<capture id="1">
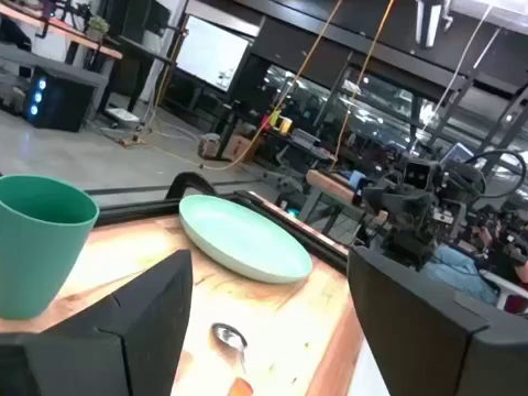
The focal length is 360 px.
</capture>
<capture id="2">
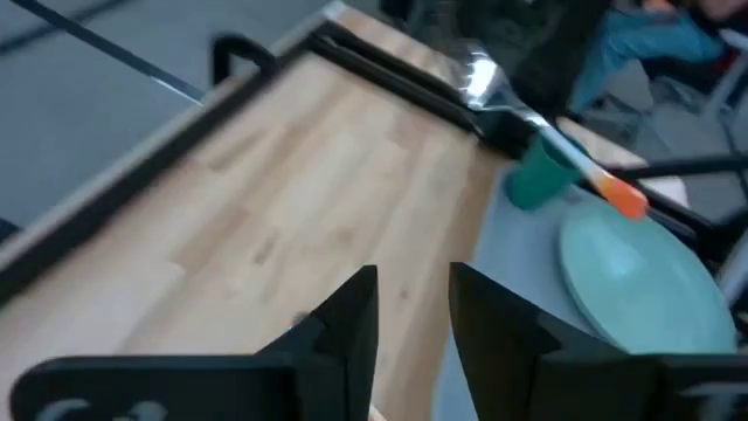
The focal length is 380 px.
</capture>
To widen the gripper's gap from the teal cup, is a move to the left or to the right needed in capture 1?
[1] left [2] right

2

